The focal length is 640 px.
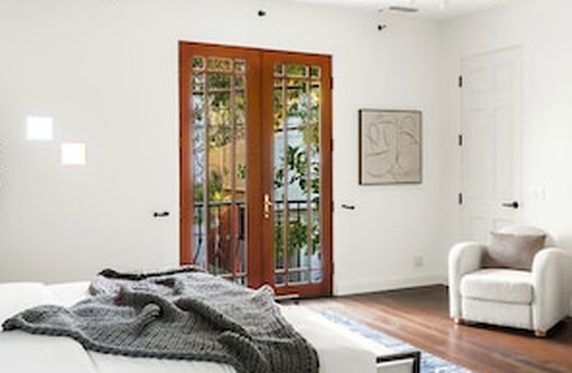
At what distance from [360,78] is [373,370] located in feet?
14.9

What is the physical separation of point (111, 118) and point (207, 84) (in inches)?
37.4

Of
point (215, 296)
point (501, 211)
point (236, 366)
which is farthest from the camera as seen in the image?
point (501, 211)

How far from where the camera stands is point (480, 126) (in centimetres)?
654

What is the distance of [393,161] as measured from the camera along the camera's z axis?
22.0 ft

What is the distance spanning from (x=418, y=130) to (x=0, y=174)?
410 centimetres

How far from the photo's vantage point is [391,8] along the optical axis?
638cm

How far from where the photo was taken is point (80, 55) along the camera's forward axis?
17.4 ft

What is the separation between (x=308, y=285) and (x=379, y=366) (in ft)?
12.3

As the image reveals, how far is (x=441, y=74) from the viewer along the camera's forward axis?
699 cm

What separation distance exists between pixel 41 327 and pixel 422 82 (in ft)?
17.5

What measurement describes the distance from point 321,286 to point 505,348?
2204 mm

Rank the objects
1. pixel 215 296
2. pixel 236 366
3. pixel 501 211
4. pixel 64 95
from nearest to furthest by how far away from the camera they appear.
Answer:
1. pixel 236 366
2. pixel 215 296
3. pixel 64 95
4. pixel 501 211

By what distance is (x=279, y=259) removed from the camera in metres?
6.23

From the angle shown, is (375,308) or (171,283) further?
(375,308)

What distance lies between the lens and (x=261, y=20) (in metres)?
6.06

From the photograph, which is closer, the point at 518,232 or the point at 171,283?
the point at 171,283

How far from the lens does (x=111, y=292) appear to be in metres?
3.20

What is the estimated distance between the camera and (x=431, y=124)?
6.96 metres

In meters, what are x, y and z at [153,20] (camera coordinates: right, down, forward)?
(-1.14, -1.44, 5.58)

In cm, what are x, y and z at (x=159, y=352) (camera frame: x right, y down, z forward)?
(-44, 58, 226)

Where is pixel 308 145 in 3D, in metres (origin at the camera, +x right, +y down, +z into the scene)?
(0.23, -0.40, 6.37)

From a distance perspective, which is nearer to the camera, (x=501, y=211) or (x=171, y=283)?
(x=171, y=283)
